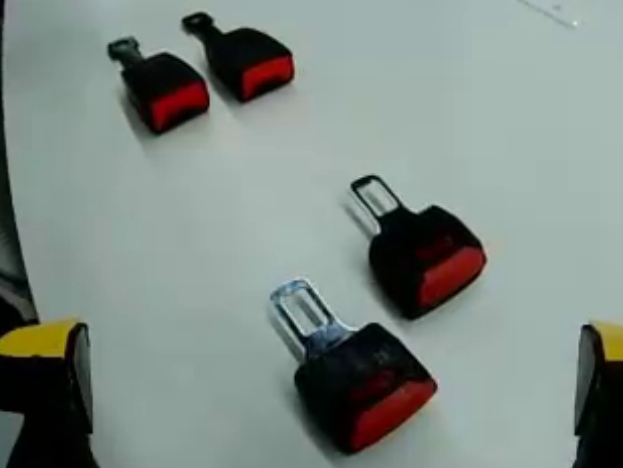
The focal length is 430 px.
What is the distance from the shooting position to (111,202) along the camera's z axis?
0.264 m

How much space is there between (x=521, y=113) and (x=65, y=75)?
0.429 metres

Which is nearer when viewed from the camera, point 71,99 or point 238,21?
point 71,99

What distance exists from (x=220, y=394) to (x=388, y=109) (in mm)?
243

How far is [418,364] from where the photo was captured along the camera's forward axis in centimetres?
18.9

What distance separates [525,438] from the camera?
0.601 feet

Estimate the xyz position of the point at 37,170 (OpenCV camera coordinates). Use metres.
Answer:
(-0.209, -0.039, 0.276)

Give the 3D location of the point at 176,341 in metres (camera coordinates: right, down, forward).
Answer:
(-0.070, 0.059, 0.213)

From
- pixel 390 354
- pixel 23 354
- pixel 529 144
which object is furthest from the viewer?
pixel 529 144

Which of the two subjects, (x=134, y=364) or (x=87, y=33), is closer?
(x=134, y=364)

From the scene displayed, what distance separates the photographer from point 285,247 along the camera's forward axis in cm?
25.1

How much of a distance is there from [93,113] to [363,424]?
1.005ft

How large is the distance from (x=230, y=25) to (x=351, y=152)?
0.714ft

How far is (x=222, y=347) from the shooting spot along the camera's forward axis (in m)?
0.213

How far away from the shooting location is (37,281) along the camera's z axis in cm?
22.5

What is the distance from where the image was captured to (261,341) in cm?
21.6

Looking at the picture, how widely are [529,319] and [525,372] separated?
3.3cm

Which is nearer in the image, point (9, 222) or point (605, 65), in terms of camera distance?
point (9, 222)

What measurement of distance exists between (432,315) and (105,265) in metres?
0.190

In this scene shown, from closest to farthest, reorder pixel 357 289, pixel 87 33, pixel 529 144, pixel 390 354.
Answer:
pixel 390 354 → pixel 357 289 → pixel 529 144 → pixel 87 33

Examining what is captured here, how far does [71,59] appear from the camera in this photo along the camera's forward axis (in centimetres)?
36.0

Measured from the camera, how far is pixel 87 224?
0.826 feet

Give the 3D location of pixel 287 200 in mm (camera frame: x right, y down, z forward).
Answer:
(-15, -21, 270)
